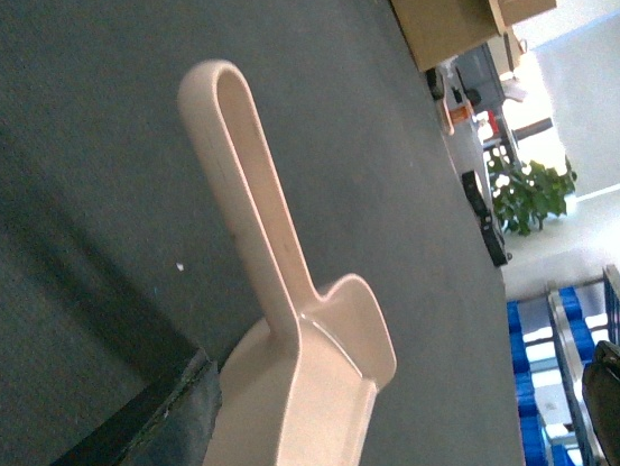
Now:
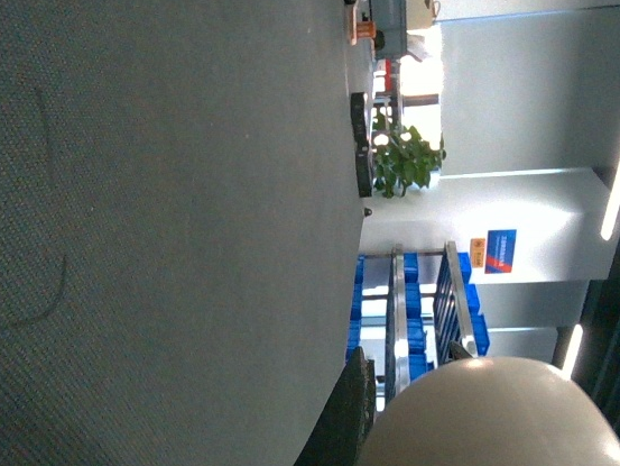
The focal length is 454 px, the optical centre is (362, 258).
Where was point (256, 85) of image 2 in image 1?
[380, 257]
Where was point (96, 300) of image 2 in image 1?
out of view
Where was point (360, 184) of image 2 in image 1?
[493, 255]
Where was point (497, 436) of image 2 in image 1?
out of view
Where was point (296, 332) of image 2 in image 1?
[464, 451]
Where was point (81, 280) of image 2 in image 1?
out of view
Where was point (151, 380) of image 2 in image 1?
out of view
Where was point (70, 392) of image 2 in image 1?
out of view
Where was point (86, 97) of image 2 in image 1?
hidden
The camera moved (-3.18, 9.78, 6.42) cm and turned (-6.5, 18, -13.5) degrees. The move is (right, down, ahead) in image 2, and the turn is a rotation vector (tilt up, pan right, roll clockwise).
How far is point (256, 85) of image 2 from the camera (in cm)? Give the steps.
In image 1: (380, 257)
Lens distortion: small
Without the rotation = (380, 257) rotated by (6.5, -18, 13.5) degrees = (241, 191)
Disparity in y = 191 - 85 = 106 px
Pixels from centre = 191 - 258 = -67 px
Depth = (focal length * move down - pixels from centre * move ahead) / disparity = (454 * 9.78 - (-67) * 6.42) / 106 = (4440.12 - (-430.14)) / 106 = 4870.26 / 106 = 45.9 cm
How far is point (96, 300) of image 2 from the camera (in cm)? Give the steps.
In image 1: out of view, so can't triangulate
Estimated depth ≈ 20.6 cm
